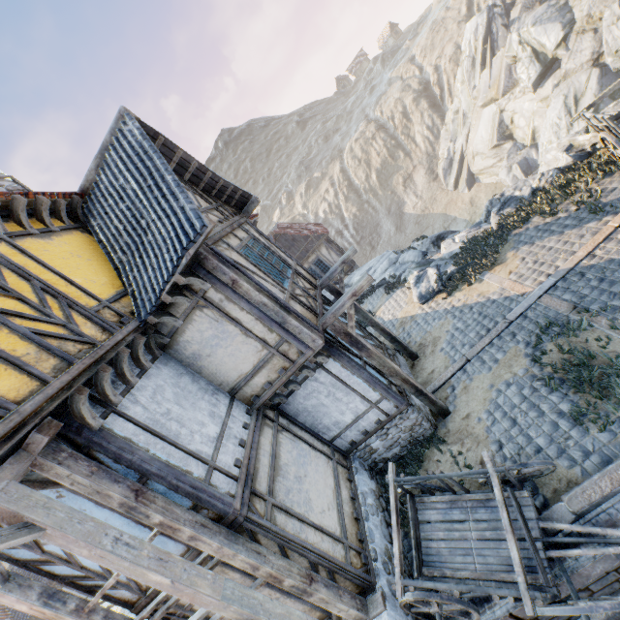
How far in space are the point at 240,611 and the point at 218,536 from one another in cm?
90

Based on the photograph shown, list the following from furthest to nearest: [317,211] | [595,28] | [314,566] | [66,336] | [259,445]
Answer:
[317,211] > [595,28] > [259,445] > [314,566] > [66,336]

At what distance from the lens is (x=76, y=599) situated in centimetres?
504

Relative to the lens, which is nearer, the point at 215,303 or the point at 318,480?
the point at 215,303

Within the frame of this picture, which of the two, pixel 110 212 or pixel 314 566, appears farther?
pixel 110 212

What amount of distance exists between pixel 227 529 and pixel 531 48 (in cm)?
3738

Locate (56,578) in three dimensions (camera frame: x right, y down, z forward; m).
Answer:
(-4.11, 4.36, 5.03)

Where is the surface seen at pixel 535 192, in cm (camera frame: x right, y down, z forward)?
(739, -386, 1017)

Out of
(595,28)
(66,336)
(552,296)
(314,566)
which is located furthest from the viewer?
(595,28)

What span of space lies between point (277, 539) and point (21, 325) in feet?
15.8

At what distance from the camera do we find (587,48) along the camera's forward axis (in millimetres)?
21797

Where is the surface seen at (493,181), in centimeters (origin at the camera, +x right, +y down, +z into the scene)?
(1878, -1313, 3172)

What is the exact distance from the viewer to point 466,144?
3538 centimetres

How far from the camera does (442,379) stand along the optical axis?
8.63 metres

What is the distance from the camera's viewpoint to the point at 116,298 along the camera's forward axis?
5711 millimetres

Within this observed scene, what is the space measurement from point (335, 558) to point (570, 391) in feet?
17.4

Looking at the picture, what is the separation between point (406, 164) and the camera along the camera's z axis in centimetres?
4516

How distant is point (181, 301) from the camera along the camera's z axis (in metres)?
5.88

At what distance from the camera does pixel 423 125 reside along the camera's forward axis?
4366cm

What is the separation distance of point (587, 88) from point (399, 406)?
28602 mm

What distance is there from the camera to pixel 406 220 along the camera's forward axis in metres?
41.4

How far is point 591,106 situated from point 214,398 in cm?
1215

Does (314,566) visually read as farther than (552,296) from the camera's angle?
No
